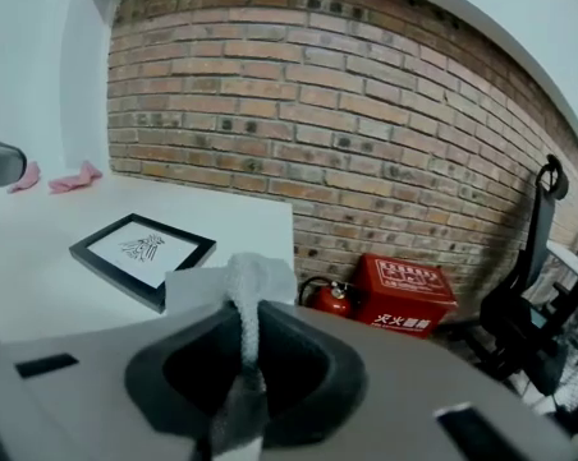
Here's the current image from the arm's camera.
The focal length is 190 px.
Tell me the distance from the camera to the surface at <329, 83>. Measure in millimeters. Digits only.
477
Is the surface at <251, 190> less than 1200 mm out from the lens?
Yes.
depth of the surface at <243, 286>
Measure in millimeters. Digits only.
95
